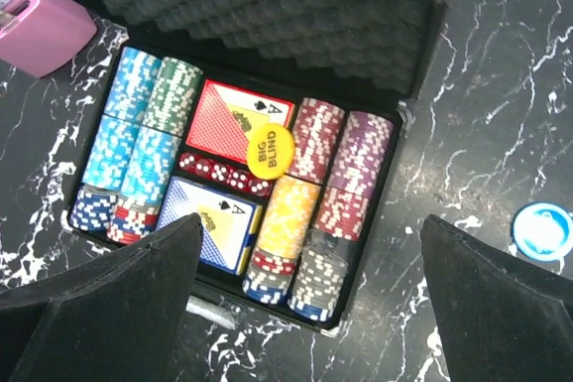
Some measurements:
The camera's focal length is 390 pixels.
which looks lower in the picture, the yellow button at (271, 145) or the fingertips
the fingertips
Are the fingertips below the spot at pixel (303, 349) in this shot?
no
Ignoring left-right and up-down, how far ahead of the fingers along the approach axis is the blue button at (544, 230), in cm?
9.7 cm
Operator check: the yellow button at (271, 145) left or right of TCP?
left
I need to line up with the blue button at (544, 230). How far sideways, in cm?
20.1 cm to the right
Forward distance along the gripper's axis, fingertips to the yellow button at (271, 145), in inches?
6.2 in
